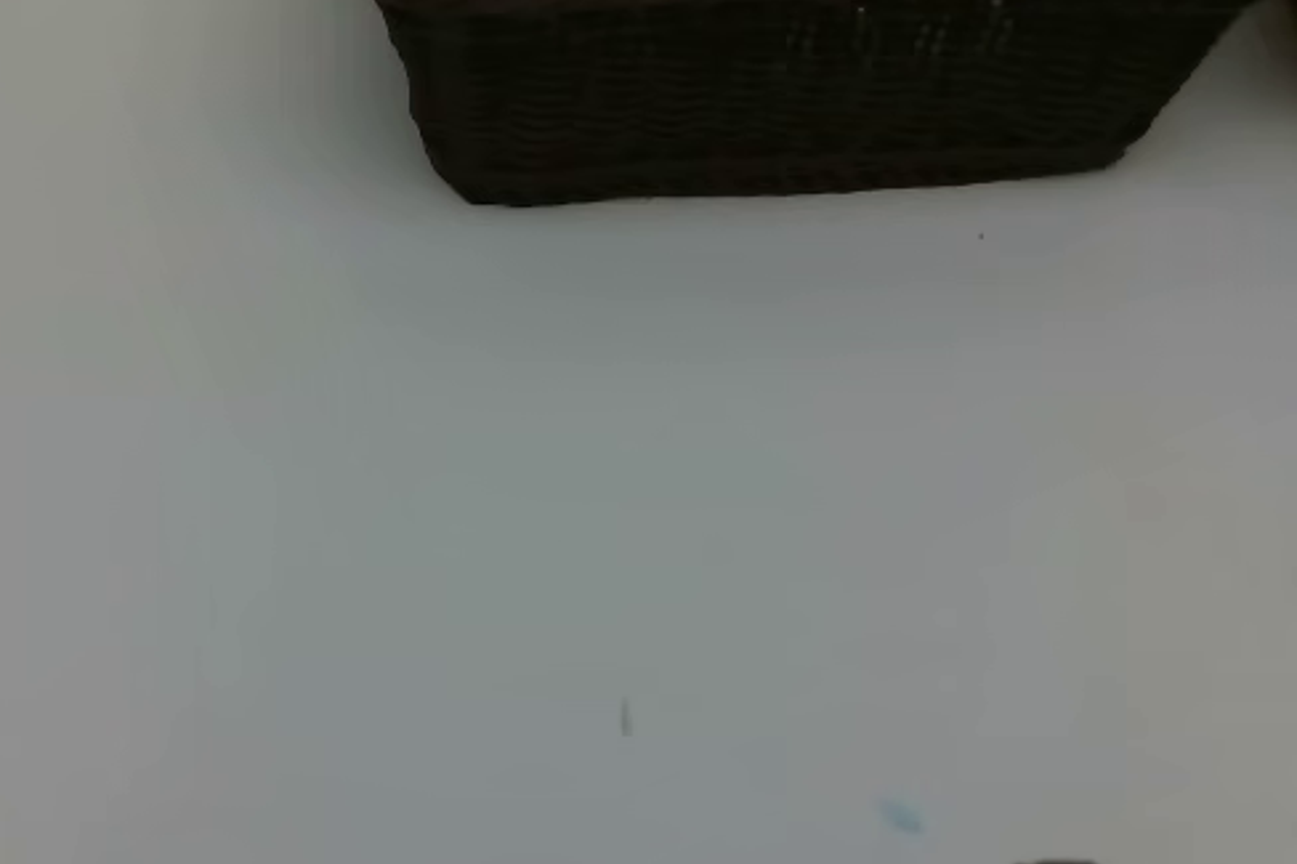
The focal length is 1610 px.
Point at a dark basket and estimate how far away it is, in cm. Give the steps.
Location: (793, 86)
Edges: (394, 46), (1213, 46)
Apparent size = 1213 - 394 = 819 px
Actual size ~ 22.9 cm
Depth = focal length * actual size / apparent size = 1610 * 22.9 / 819 = 45.0 cm
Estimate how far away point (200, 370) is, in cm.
49.7
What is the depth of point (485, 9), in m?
0.415
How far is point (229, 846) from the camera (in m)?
0.402
